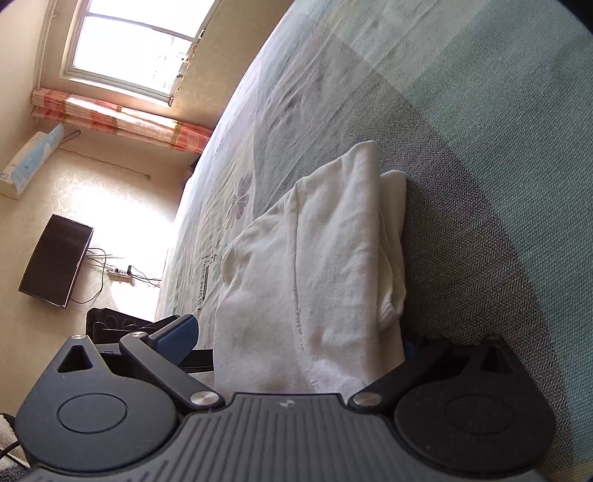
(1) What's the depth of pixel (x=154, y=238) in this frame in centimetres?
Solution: 225.1 cm
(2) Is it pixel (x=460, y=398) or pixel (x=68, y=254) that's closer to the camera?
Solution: Pixel (x=460, y=398)
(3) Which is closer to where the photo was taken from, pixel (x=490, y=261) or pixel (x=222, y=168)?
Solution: Pixel (x=490, y=261)
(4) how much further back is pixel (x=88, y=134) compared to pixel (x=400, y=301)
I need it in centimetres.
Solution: 214.5 cm
